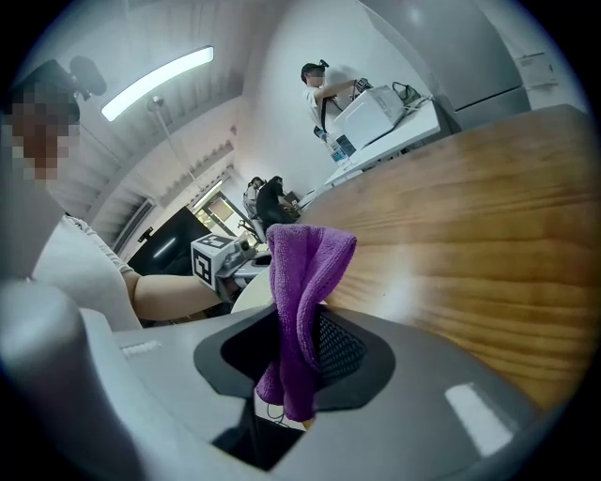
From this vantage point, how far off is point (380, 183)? around 0.35 meters
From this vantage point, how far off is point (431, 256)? around 0.13 meters
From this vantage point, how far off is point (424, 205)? around 0.18 meters
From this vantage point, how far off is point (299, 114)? around 1.72 meters
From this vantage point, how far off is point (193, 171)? around 3.10 meters
